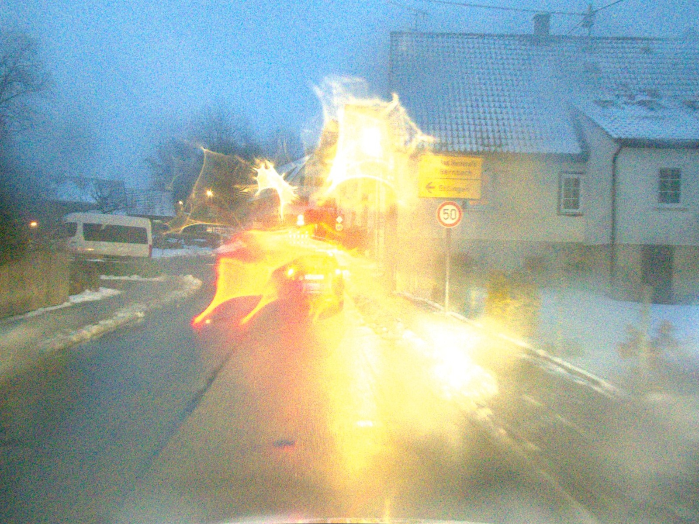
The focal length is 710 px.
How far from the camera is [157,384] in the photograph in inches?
328

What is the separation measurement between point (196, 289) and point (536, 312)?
15.8m

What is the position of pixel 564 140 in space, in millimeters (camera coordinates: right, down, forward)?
(7379, -3962, 24417)

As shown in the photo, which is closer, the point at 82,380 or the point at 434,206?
the point at 82,380

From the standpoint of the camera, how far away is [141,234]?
33218mm

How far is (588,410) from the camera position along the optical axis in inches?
265

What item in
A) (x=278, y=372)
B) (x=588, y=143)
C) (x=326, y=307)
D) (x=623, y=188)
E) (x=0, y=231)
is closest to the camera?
(x=278, y=372)

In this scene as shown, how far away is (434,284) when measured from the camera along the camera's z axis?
16508 millimetres

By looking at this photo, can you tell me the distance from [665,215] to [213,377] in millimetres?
16976

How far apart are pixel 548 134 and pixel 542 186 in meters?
1.74

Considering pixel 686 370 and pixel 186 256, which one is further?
pixel 186 256

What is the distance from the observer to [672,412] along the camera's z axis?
675 centimetres

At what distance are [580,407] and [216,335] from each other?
25.4 ft

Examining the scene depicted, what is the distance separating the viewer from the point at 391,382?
858 cm

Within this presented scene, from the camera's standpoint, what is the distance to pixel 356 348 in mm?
11554

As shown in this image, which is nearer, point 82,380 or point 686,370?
point 686,370

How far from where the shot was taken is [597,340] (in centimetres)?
858

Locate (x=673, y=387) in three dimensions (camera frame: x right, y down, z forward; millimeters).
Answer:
(3322, 1223, 7335)

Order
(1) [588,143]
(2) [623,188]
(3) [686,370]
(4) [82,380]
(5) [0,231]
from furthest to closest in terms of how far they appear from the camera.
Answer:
(1) [588,143], (2) [623,188], (5) [0,231], (4) [82,380], (3) [686,370]

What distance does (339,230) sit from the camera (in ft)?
203

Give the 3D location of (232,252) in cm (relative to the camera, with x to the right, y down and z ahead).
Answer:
(-1005, -82, 6015)

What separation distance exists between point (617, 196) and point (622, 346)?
14.9 metres

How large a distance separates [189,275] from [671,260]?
66.1 ft
